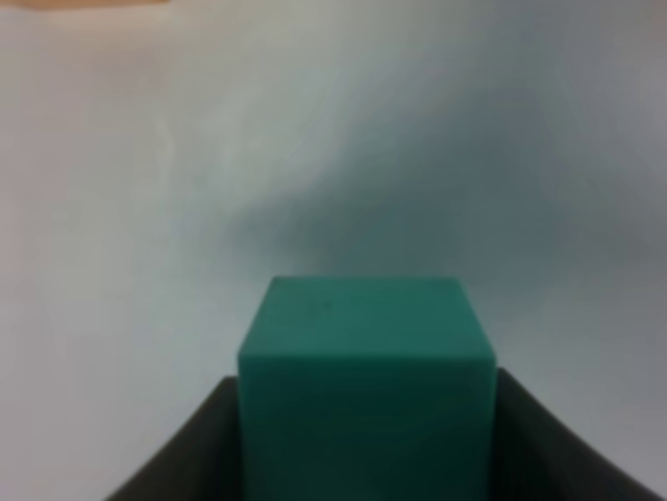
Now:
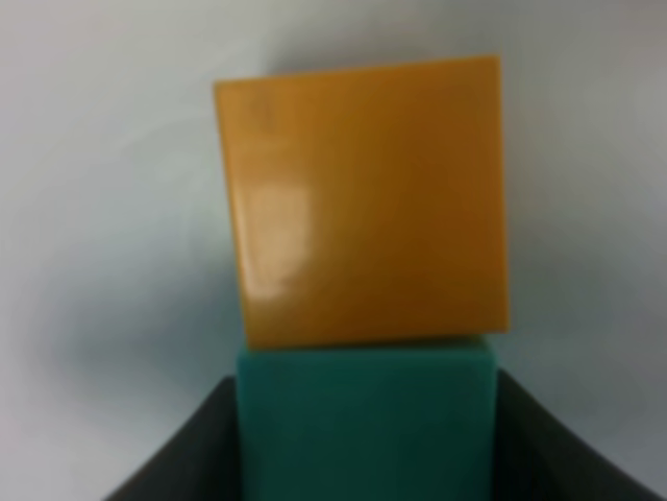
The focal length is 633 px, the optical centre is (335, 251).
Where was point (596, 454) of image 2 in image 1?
on the gripper
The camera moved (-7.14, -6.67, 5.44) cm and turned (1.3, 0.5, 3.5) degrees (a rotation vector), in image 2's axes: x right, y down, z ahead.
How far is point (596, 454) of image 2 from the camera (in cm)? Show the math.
Match in image 1: it moves with the camera, so can't triangulate
Depth by eye ≈ 10.3 cm
